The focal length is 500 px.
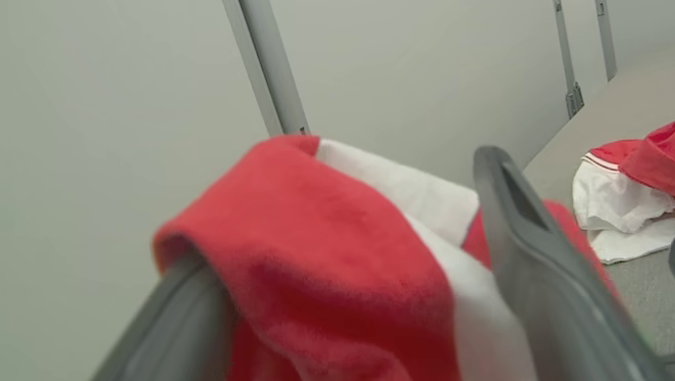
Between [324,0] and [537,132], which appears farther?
[537,132]

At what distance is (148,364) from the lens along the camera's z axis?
0.070 meters

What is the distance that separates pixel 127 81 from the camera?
0.597 meters

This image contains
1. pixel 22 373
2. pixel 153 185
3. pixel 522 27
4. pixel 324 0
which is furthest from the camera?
pixel 522 27

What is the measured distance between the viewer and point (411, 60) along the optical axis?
0.952 m

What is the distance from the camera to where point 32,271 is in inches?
21.79

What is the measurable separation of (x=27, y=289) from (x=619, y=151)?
66.5cm

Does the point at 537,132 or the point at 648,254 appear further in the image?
the point at 537,132

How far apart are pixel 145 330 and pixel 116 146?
57.4cm

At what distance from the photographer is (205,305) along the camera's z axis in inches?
3.14

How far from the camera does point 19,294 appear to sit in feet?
1.801

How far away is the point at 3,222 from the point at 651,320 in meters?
0.615

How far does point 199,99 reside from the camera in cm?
66.1

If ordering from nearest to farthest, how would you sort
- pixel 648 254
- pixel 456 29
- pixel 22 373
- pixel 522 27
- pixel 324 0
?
pixel 648 254 → pixel 22 373 → pixel 324 0 → pixel 456 29 → pixel 522 27

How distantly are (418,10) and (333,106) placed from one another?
0.306 metres

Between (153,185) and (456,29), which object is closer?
(153,185)

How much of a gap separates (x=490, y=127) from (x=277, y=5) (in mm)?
662

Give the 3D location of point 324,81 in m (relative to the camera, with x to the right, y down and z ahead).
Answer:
(-0.019, -0.179, 0.805)

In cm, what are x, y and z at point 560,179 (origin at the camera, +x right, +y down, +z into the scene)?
(30.7, -1.4, 65.8)

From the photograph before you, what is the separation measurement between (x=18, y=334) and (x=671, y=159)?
0.665 meters

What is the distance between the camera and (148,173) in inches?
24.70

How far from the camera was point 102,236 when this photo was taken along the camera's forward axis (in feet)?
1.964

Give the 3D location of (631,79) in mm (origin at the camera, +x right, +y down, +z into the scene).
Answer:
(602, -224, 936)
